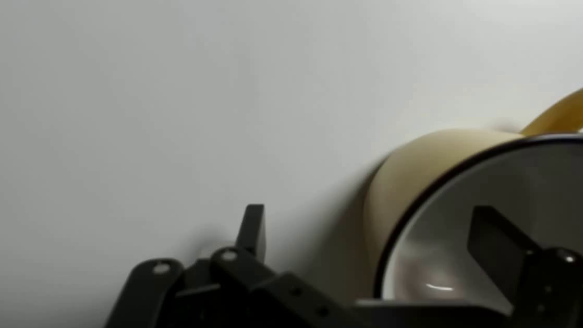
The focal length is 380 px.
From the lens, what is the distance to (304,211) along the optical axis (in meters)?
0.20

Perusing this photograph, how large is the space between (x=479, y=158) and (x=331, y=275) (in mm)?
112

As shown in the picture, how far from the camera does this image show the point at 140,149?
198 millimetres

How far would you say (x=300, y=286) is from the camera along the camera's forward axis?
9.4 cm

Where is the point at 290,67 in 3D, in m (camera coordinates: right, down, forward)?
(0.000, -0.047, 0.186)

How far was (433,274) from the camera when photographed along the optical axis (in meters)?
0.19

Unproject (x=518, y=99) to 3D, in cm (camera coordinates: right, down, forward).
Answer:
(10.9, -3.1, 18.3)

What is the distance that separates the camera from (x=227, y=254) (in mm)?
115

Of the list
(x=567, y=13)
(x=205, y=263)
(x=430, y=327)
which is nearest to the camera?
(x=430, y=327)

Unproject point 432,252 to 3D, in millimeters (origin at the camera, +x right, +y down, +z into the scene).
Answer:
(71, 45, 190)

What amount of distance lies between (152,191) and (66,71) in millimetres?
72

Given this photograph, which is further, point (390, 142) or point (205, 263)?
point (390, 142)

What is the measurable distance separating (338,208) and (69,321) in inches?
6.67

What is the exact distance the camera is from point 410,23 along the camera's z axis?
0.587ft

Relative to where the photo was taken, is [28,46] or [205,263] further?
[28,46]

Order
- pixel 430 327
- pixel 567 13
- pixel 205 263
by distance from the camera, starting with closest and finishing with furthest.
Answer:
pixel 430 327
pixel 205 263
pixel 567 13

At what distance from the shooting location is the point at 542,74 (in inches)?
7.08

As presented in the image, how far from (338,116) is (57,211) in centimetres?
15.8

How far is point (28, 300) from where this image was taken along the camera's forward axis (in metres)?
0.22

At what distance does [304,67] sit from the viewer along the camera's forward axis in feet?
0.61

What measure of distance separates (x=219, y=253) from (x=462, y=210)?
12.6 centimetres

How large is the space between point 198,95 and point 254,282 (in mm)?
120
